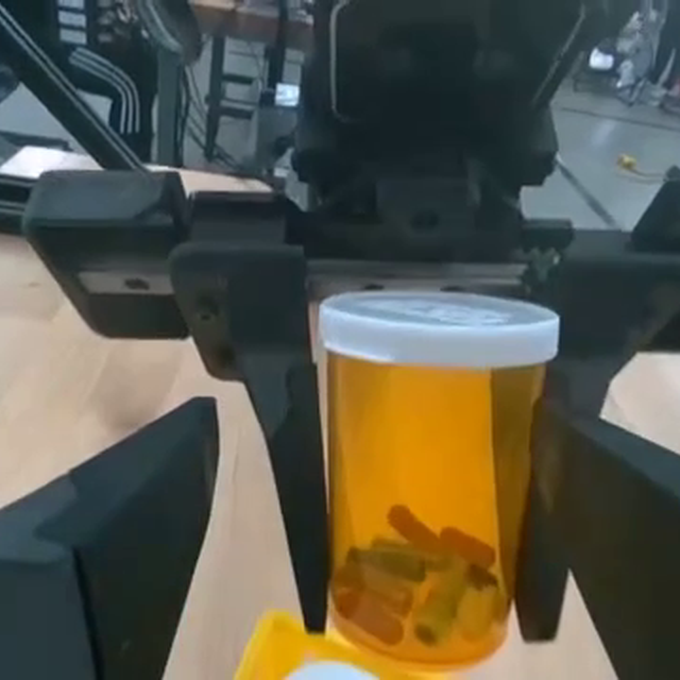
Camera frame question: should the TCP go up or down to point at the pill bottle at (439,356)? Up.
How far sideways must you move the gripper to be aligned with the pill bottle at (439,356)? Right: 1 centimeter.
